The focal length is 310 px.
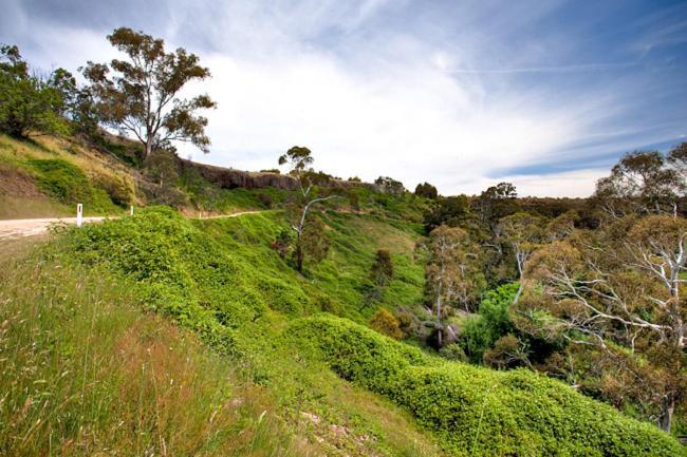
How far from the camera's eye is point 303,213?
27.2 metres

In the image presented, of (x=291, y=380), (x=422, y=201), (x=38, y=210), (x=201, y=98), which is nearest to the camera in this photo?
(x=291, y=380)

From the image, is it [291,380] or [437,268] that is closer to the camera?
[291,380]

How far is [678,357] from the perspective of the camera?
9.77m

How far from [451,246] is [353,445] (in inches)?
913

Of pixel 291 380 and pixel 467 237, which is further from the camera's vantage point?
pixel 467 237

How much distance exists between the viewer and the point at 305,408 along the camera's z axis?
5.74 meters

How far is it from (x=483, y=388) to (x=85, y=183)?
819 inches

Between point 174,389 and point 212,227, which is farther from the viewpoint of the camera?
point 212,227

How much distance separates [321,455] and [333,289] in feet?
76.3

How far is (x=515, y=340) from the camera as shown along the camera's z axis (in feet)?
57.4

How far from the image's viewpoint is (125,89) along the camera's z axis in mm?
28594

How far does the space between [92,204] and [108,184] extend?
2313 mm

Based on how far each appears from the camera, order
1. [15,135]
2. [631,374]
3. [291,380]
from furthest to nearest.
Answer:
[15,135] > [631,374] > [291,380]

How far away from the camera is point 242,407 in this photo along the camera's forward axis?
3086mm

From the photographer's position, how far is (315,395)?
22.3ft

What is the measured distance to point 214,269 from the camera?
11000 millimetres

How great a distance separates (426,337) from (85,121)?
35.4 m

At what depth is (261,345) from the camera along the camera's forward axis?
27.9 ft

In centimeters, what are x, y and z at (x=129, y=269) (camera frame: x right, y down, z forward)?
(-511, 98, 736)

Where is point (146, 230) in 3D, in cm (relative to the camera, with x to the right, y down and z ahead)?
(-599, 6, 936)

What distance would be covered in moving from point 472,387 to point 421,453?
11.2ft

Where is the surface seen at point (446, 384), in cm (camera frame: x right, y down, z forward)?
(297, 451, 888)
